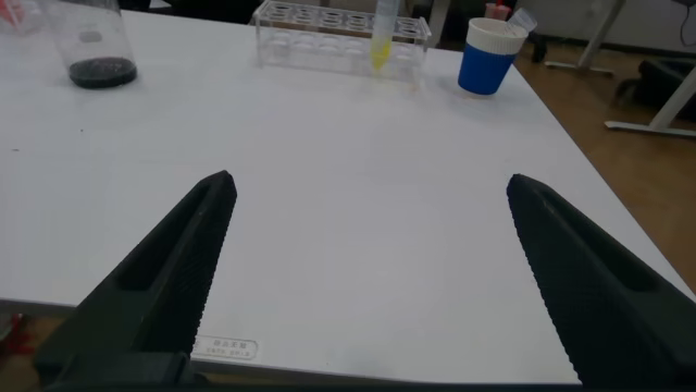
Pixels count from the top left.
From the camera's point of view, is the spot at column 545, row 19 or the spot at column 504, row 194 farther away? spot at column 545, row 19
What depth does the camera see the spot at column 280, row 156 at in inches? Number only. 14.4
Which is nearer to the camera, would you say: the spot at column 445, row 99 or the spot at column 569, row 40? spot at column 445, row 99
